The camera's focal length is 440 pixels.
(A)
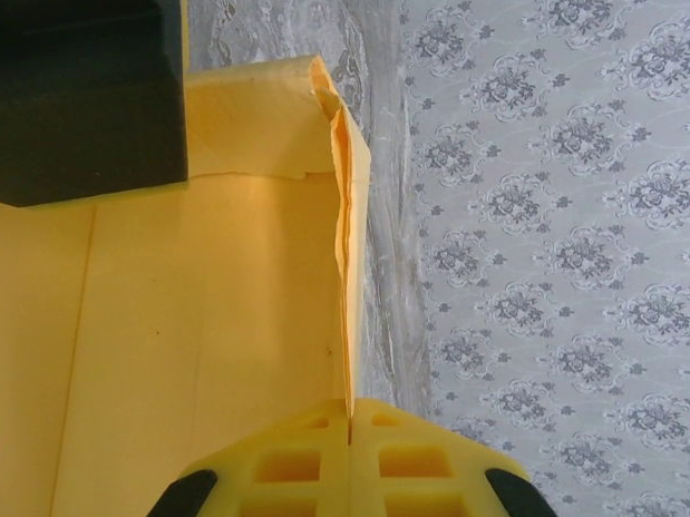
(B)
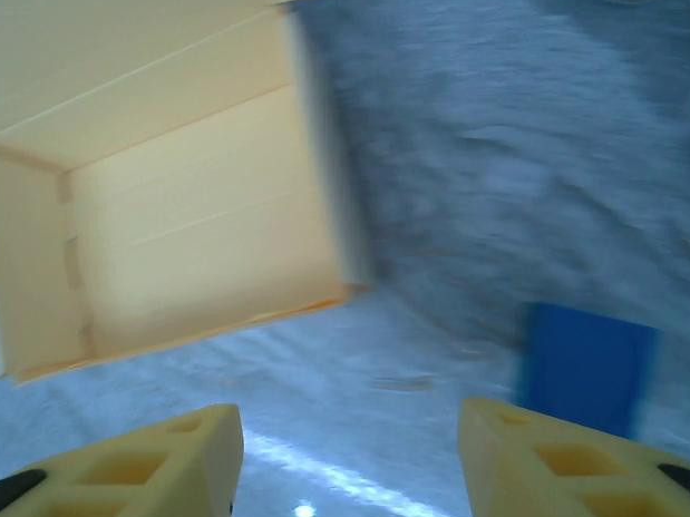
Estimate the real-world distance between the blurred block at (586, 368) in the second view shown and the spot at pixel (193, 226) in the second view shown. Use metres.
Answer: 0.168 m.
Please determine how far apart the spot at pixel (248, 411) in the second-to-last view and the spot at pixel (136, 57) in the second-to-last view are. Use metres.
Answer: 0.105 m.
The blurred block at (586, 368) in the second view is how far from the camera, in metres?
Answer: 0.129 m.
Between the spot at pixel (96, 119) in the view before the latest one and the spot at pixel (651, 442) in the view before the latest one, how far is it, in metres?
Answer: 0.571 m.
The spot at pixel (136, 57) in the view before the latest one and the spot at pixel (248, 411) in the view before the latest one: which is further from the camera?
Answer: The spot at pixel (248, 411) in the view before the latest one.
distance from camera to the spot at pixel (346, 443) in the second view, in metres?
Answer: 0.179 m.
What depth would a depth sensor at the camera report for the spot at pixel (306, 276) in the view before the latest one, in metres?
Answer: 0.138 m.
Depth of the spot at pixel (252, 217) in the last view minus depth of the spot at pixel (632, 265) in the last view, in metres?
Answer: 0.040 m.
